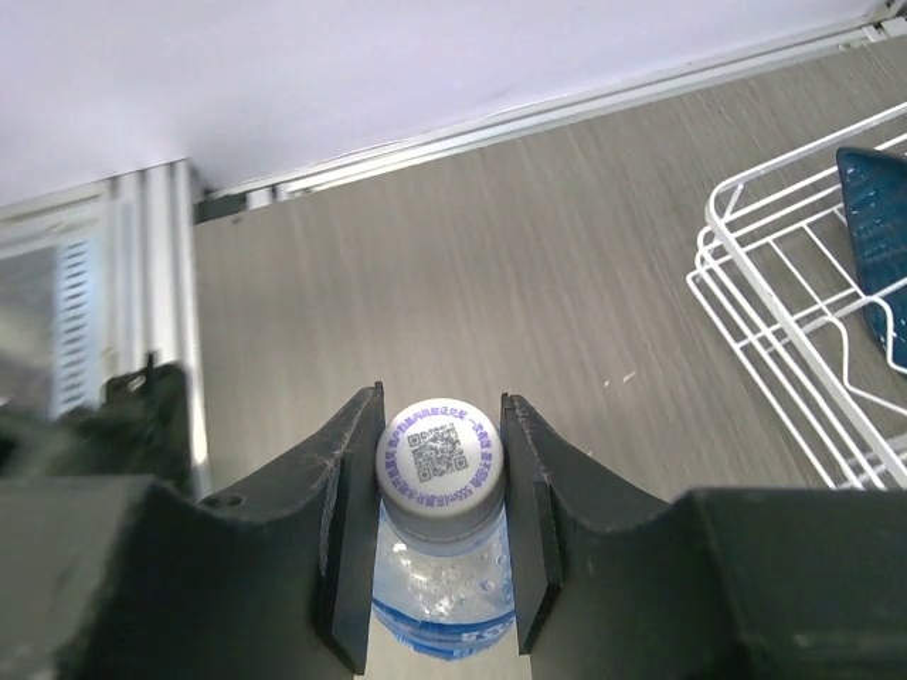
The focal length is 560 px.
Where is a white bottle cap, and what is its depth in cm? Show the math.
Location: (440, 461)
Edge pixels: (440, 398), (440, 553)
Span in the image = 553 - 398 = 155 px
Physical span ≈ 3.5 cm
Distance from the camera = focal length * physical span / span in the image = 560 * 3.5 / 155 = 12.6 cm
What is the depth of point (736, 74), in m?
0.509
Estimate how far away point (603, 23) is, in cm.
49.9
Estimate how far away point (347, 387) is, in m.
0.440
